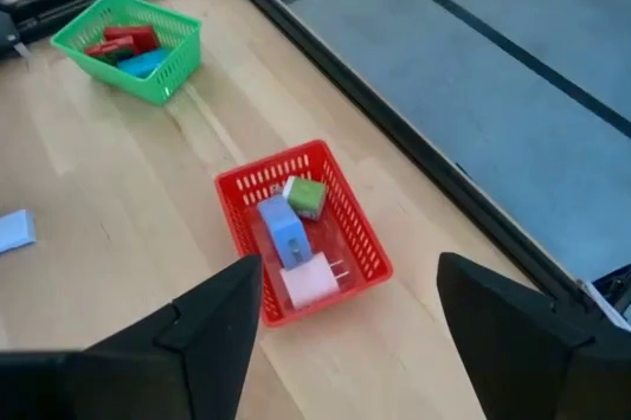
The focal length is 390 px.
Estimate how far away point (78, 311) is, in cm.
36.4
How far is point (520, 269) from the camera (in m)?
0.37
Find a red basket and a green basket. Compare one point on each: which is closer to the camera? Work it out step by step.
Red basket: pixel (340, 236), depth ≈ 39.1 cm
Green basket: pixel (180, 30), depth ≈ 48.9 cm
Comparison: 39.1 < 48.9
Answer: red basket
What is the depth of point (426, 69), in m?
1.65
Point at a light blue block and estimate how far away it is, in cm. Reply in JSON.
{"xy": [4, 234], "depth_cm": 38.7}
